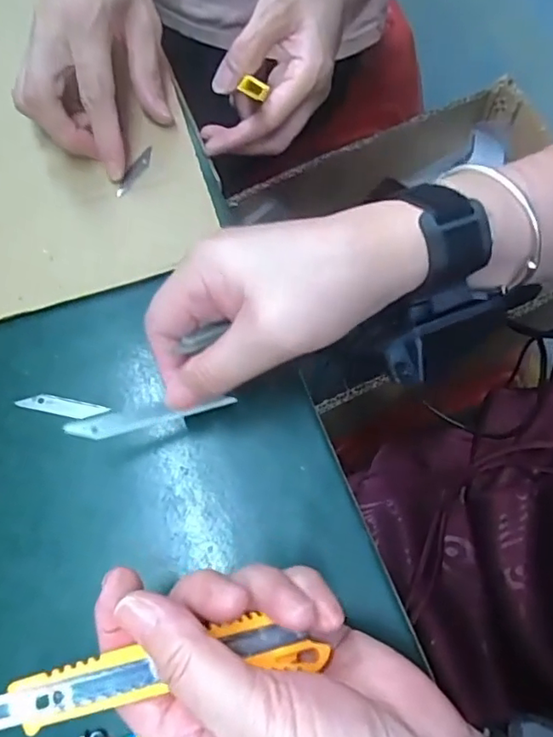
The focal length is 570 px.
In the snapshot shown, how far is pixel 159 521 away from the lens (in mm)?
289

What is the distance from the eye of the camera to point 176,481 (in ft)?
0.974

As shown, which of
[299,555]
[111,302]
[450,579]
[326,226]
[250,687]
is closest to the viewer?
[250,687]

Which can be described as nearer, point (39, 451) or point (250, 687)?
point (250, 687)

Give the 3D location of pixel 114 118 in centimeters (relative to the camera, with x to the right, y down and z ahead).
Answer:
(-9.6, -14.9, 33.9)

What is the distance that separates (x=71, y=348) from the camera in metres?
0.321

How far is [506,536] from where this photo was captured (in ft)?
1.145

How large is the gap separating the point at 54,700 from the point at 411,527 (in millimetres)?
249

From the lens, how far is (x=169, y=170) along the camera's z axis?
14.29 inches

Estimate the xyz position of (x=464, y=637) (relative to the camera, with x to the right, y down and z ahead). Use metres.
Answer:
(0.120, 0.170, 0.362)

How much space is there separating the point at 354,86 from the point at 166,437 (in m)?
0.583

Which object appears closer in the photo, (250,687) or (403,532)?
(250,687)

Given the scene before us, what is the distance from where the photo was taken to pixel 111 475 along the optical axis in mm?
296

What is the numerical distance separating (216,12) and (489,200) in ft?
1.388

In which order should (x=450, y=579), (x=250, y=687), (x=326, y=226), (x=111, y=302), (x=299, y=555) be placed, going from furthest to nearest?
(x=450, y=579) > (x=111, y=302) > (x=299, y=555) > (x=326, y=226) > (x=250, y=687)

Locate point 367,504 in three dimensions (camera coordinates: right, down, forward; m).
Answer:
(0.063, 0.093, 0.391)

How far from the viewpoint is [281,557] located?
0.284m

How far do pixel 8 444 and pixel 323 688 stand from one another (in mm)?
206

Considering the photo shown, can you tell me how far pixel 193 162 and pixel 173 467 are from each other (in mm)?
195

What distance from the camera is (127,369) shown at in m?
0.315

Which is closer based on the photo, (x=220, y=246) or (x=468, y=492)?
(x=220, y=246)

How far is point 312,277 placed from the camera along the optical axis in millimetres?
240

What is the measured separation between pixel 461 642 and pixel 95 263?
325 millimetres
